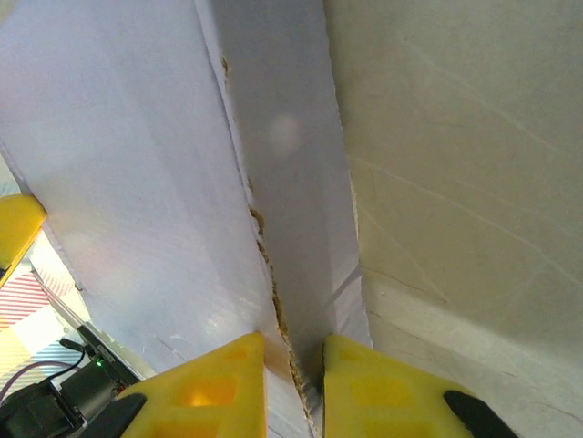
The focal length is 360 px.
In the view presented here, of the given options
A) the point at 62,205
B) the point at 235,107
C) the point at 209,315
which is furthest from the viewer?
the point at 62,205

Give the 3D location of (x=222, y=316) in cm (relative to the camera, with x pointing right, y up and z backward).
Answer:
(-1.8, -2.7, -10.2)

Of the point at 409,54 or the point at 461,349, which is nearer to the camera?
the point at 409,54

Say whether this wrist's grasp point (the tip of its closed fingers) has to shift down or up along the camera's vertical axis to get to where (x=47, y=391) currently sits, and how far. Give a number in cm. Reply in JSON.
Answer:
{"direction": "down", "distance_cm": 18.9}

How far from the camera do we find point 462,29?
0.201 feet

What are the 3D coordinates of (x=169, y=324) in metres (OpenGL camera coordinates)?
(-0.047, -0.042, -0.143)

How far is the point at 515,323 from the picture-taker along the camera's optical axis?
8.1cm

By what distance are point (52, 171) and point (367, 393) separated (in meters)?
0.160

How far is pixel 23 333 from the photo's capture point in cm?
71.1

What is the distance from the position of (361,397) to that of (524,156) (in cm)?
5.5

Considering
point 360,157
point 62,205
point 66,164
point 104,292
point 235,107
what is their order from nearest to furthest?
point 235,107 → point 360,157 → point 66,164 → point 62,205 → point 104,292

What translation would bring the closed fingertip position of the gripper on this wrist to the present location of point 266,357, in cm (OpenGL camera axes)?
(-0.7, 0.0, 0.0)

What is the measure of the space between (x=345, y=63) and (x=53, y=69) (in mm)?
92

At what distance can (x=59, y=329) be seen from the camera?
763 millimetres

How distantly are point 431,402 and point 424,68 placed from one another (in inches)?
2.39

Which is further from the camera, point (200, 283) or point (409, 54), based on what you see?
point (200, 283)

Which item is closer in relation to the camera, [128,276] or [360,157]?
[360,157]

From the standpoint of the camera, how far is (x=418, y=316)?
99mm

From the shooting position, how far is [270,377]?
97 mm

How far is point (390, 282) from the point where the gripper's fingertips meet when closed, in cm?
3.3

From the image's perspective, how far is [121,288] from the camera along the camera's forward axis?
0.170 m

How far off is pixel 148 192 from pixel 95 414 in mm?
523

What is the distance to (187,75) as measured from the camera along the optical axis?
6.7 cm

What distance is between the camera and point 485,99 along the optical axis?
64mm

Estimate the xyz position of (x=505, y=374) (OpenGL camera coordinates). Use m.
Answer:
(0.055, -0.039, -0.089)

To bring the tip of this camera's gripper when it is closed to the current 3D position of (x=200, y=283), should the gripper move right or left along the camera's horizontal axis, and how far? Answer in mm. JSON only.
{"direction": "left", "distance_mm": 26}
